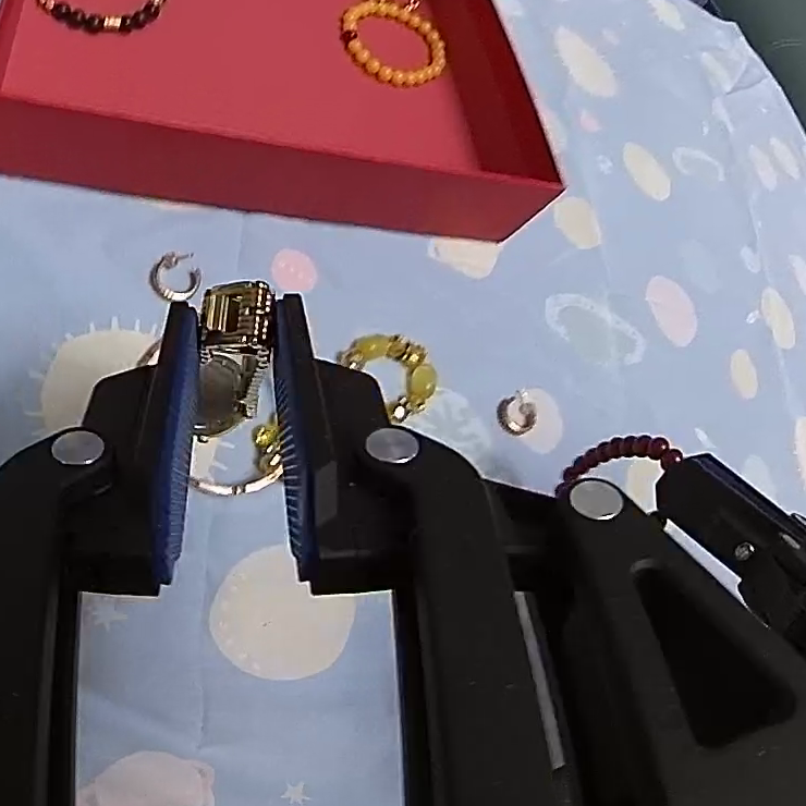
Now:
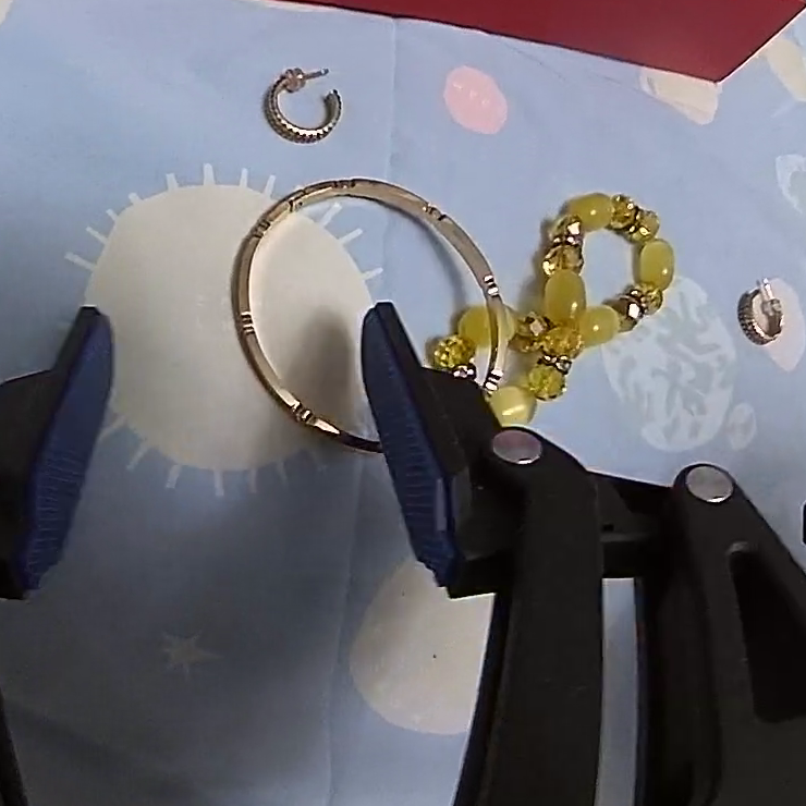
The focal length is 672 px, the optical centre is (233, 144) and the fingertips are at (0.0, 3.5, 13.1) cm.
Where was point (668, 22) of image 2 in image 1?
[446, 210]
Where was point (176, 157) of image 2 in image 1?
[95, 311]
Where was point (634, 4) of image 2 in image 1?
[416, 202]
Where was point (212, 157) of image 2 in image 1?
[117, 311]
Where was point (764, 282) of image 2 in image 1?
[521, 391]
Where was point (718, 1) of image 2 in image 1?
[484, 196]
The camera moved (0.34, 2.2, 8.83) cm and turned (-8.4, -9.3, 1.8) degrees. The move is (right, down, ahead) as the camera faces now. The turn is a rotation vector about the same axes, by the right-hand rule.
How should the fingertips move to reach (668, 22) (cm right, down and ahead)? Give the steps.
Match in image 1: (446, 210)
Lens distortion: too large to triangulate
Depth by eye: about 16.8 cm
Right of the camera: about 13.0 cm
Down from the camera: about -3.7 cm
From the fingertips = (right, down, depth) - fingertips = (13.0, -3.7, 16.8) - (0.0, 3.5, 13.1) = (13.0, -7.2, 3.7) cm
Between the fingers? no
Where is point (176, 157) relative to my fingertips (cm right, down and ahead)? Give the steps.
Match in image 1: (95, 311)
Lens distortion: too large to triangulate
Depth by eye: about 14.7 cm
Right of the camera = (x - centre x) * depth / focal length = (176 - 233) * 14.7 / 672 = -1.2 cm
Down from the camera = (y - centre y) * depth / focal length = (157 - 144) * 14.7 / 672 = 0.3 cm
From the fingertips = (right, down, depth) - fingertips = (-1.2, 0.3, 14.7) - (0.0, 3.5, 13.1) = (-1.2, -3.2, 1.6) cm
Between the fingers? no
